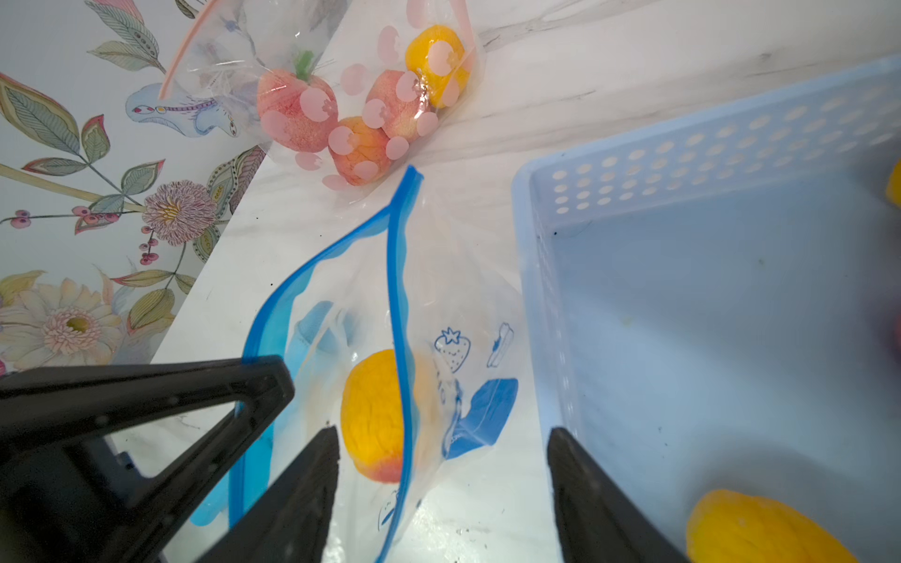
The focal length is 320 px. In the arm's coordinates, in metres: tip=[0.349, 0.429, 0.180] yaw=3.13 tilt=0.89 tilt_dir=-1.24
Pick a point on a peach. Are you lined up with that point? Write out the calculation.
Peach: at (358, 143)
Where the gripper would land if it went straight down: (523, 418)
Error right in the image ≈ -0.117 m
Error up in the image ≈ 0.214 m
Image right, in the arm's axes = (cos(yaw), sin(yaw)) = (cos(3.13), sin(3.13)) = (-1.000, 0.012)
Image up, in the arm's axes = (-sin(yaw), cos(yaw)) = (-0.012, -1.000)
Move = error right × image right + error up × image up = -0.117 × (-1.000, 0.012) + 0.214 × (-0.012, -1.000) = (0.114, -0.215) m
Target = tip + move = (0.349, 0.429) + (0.114, -0.215) = (0.463, 0.214) m
Length of the move = √(0.114² + (-0.215)²) = 0.243 m
Lined up (within 0.02 m)? 0.243 ≥ 0.02, so no
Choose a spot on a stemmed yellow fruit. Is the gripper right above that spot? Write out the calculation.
Stemmed yellow fruit: at (436, 51)
Where the gripper would land if it went straight down: (523, 418)
Error right in the image ≈ -0.038 m
Error up in the image ≈ 0.275 m
Image right, in the arm's axes = (cos(yaw), sin(yaw)) = (cos(3.13), sin(3.13)) = (-1.000, 0.012)
Image up, in the arm's axes = (-sin(yaw), cos(yaw)) = (-0.012, -1.000)
Move = error right × image right + error up × image up = -0.038 × (-1.000, 0.012) + 0.275 × (-0.012, -1.000) = (0.035, -0.275) m
Target = tip + move = (0.349, 0.429) + (0.035, -0.275) = (0.384, 0.154) m
Length of the move = √(0.035² + (-0.275)²) = 0.277 m
Lined up (within 0.02 m)? 0.277 ≥ 0.02, so no
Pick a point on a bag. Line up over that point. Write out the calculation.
Bag: at (352, 73)
Where the gripper would land if it went straight down: (523, 418)
Error right in the image ≈ -0.101 m
Error up in the image ≈ 0.246 m
Image right, in the arm's axes = (cos(yaw), sin(yaw)) = (cos(3.13), sin(3.13)) = (-1.000, 0.012)
Image up, in the arm's axes = (-sin(yaw), cos(yaw)) = (-0.012, -1.000)
Move = error right × image right + error up × image up = -0.101 × (-1.000, 0.012) + 0.246 × (-0.012, -1.000) = (0.098, -0.247) m
Target = tip + move = (0.349, 0.429) + (0.098, -0.247) = (0.447, 0.182) m
Length of the move = √(0.098² + (-0.247)²) = 0.266 m
Lined up before the move (within 0.02 m)? 0.266 ≥ 0.02, so no
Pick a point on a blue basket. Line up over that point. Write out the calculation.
Blue basket: at (708, 233)
Where the gripper would land if it went straight down: (523, 418)
Error right in the image ≈ 0.136 m
Error up in the image ≈ 0.113 m
Image right, in the arm's axes = (cos(yaw), sin(yaw)) = (cos(3.13), sin(3.13)) = (-1.000, 0.012)
Image up, in the arm's axes = (-sin(yaw), cos(yaw)) = (-0.012, -1.000)
Move = error right × image right + error up × image up = 0.136 × (-1.000, 0.012) + 0.113 × (-0.012, -1.000) = (-0.137, -0.111) m
Target = tip + move = (0.349, 0.429) + (-0.137, -0.111) = (0.212, 0.318) m
Length of the move = √((-0.137)² + (-0.111)²) = 0.176 m
Lined up before the move (within 0.02 m)? 0.176 ≥ 0.02, so no
